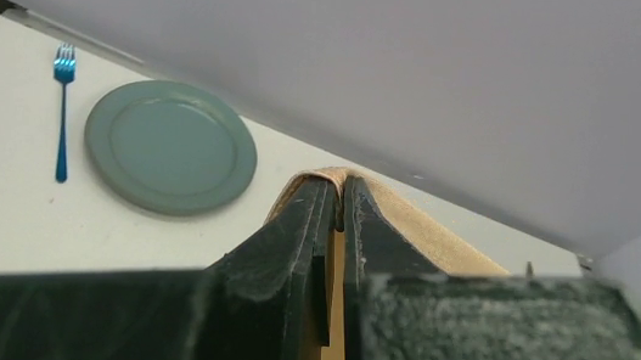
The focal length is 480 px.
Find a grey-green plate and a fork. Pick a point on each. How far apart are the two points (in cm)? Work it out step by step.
Grey-green plate: pixel (167, 144), depth ≈ 63.3 cm
Fork: pixel (65, 65), depth ≈ 63.1 cm
Gap across the image ≈ 17.4 cm
Depth gap = 63.3 - 63.1 = 0.2 cm
Straight-line distance = √(gap across the image² + depth gap²) = √(17.4² + 0.2²) = 17.4 cm
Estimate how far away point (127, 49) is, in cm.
71.8
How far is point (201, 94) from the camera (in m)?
0.712
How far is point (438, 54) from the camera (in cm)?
69.0
